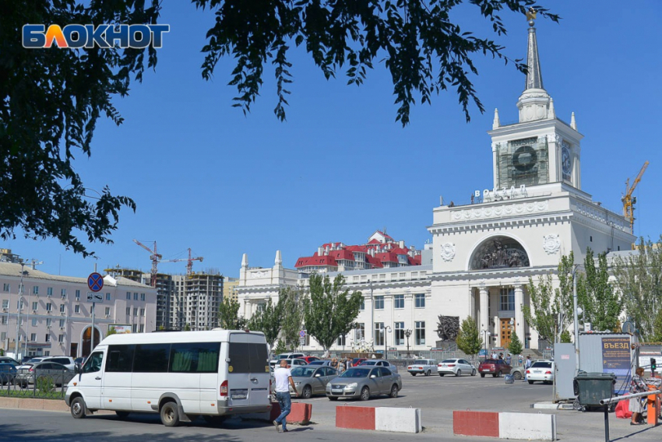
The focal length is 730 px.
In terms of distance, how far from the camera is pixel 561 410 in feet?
78.6

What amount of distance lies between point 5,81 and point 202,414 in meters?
13.7

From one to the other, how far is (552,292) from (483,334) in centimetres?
952

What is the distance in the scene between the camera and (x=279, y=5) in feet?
20.2

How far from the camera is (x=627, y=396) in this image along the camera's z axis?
49.6 ft

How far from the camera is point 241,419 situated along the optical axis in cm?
2070

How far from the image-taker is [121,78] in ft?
20.2

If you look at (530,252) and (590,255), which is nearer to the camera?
(590,255)

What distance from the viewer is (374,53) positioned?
6270 millimetres

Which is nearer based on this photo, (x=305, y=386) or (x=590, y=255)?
(x=305, y=386)

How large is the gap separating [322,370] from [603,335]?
41.3 feet

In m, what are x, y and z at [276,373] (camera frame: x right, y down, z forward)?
(-1.40, 3.93, 18.72)

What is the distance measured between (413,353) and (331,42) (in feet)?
248

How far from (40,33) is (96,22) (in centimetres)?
66

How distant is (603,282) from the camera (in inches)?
2344

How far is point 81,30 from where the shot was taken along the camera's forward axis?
6387 millimetres

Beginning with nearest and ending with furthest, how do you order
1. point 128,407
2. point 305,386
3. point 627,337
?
point 128,407
point 627,337
point 305,386

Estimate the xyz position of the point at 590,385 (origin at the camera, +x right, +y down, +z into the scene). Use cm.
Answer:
(696, 441, 1944)

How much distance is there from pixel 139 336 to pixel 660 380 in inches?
576

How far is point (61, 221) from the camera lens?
8.49 meters

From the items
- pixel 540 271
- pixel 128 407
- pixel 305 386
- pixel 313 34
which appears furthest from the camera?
pixel 540 271

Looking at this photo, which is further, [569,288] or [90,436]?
[569,288]

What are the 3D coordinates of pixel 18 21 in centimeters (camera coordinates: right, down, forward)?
(-276, -177, 641)
